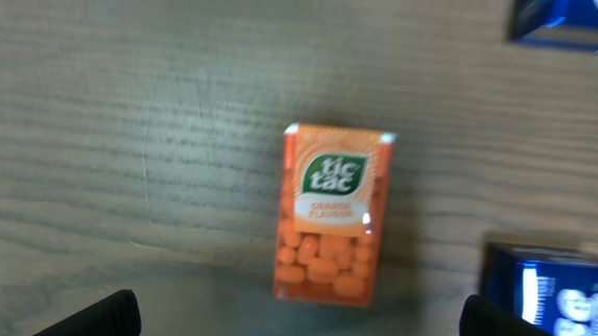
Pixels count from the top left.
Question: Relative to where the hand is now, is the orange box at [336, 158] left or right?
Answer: My answer: right.

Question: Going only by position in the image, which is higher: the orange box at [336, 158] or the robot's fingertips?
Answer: In the image, the orange box at [336, 158] appears higher than the robot's fingertips.

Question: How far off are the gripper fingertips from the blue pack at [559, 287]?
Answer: The fingertips are 9.2 centimetres from the blue pack at [559, 287].

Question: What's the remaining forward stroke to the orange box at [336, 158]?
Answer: The orange box at [336, 158]: 3.5 centimetres.

